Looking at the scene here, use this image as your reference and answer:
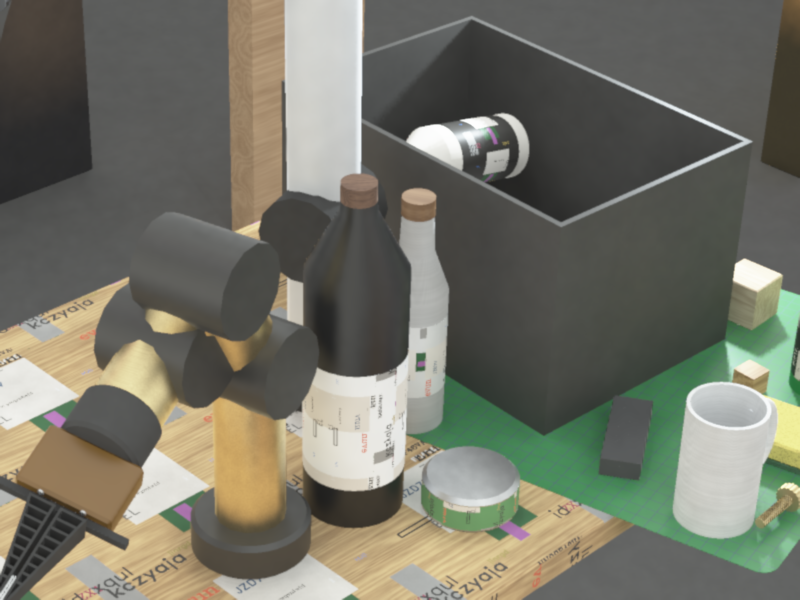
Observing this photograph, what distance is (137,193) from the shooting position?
4.12 m

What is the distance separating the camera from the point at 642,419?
1756 millimetres

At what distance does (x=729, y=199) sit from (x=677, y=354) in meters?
0.16

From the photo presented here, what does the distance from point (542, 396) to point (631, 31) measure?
10.930 ft

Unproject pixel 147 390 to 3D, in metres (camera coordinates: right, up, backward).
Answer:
(-0.185, -0.066, -1.407)

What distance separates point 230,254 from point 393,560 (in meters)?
0.35

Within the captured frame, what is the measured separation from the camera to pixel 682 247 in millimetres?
1792

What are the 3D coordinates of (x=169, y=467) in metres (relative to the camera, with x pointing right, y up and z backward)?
(-0.205, -0.149, -1.705)

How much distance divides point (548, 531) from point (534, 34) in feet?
11.14

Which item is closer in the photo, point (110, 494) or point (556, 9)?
point (110, 494)

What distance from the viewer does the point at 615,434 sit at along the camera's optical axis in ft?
5.69

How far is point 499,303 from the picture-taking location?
174.6cm

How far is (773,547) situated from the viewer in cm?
163.2

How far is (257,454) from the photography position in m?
1.53

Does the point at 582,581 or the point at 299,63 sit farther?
the point at 582,581

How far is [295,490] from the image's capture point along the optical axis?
162.6 cm

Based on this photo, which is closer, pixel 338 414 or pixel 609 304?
pixel 338 414
